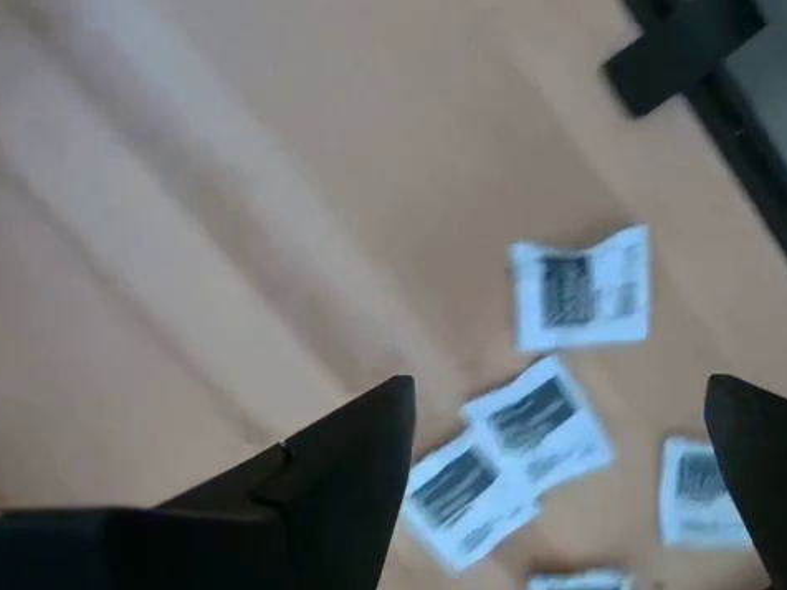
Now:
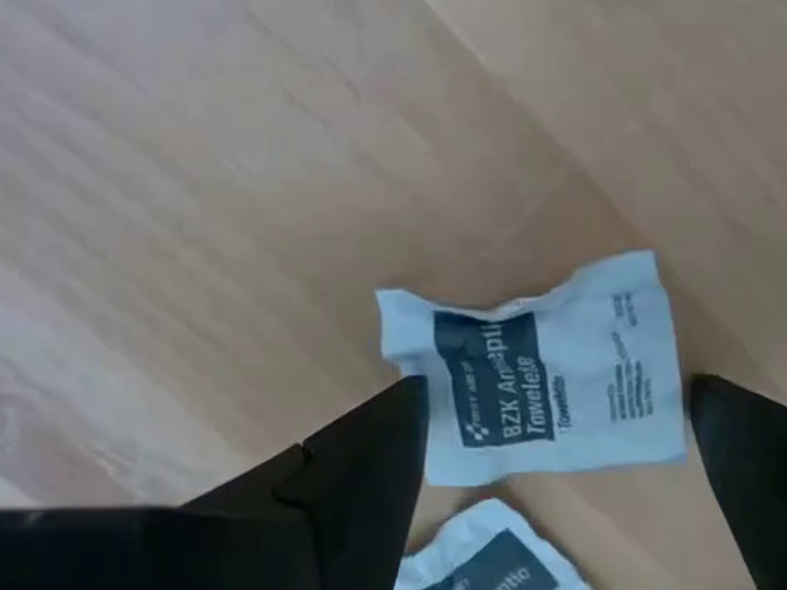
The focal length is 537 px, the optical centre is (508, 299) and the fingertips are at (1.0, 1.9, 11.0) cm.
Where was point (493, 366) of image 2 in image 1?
[565, 283]
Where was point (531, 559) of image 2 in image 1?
[565, 394]
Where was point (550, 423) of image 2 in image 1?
[588, 315]
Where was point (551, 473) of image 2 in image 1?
[584, 344]
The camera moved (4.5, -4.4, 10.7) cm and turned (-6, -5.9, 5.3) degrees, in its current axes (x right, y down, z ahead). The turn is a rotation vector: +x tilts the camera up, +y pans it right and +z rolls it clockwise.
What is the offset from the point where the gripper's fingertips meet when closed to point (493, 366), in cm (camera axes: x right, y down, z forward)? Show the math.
Same point in image 1: (565, 283)
Lens distortion: small
Without the rotation = (565, 283) rotated by (6, 5.9, -5.3) degrees = (618, 218)
Shift in y = 218 − 366 = -148 px
Pixels from centre = 218 − 299 = -81 px
Depth = (focal length × move down − pixels from centre × move ahead) / shift = (537 × (-4.4) − (-81) × 10.7) / (-148) = (-2362.8 − (-866.7)) / (-148) = -1496.1 / (-148) = 10.1 cm
Right of the camera = (x − centre x) × depth / focal length = (493 − 508) × 10.1 / 537 = -0.3 cm
Down from the camera = (y − centre y) × depth / focal length = (366 − 299) × 10.1 / 537 = 1.3 cm
Offset = (right, down, depth) − fingertips = (-0.3, 1.3, 10.1) − (1.0, 1.9, 11.0) = (-1.3, -0.6, -0.9) cm
Would the fingertips close on that exact spot? yes
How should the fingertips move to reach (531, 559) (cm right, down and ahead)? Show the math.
Same point in image 1: (565, 394)
Lens distortion: small
Without the rotation = (565, 394) rotated by (6, 5.9, -5.3) degrees = (627, 330)
Shift in y = 330 − 559 = -229 px
Pixels from centre = 330 − 299 = 31 px
Depth = (focal length × move down − pixels from centre × move ahead) / shift = (537 × (-4.4) − 31 × 10.7) / (-229) = (-2362.8 − 331.7) / (-229) = -2694.5 / (-229) = 11.8 cm
Right of the camera = (x − centre x) × depth / focal length = (531 − 508) × 11.8 / 537 = 0.5 cm
Down from the camera = (y − centre y) × depth / focal length = (559 − 299) × 11.8 / 537 = 5.7 cm
Offset = (right, down, depth) − fingertips = (0.5, 5.7, 11.8) − (1.0, 1.9, 11.0) = (-0.5, 3.8, 0.8) cm
Would the fingertips close on that exact spot? no
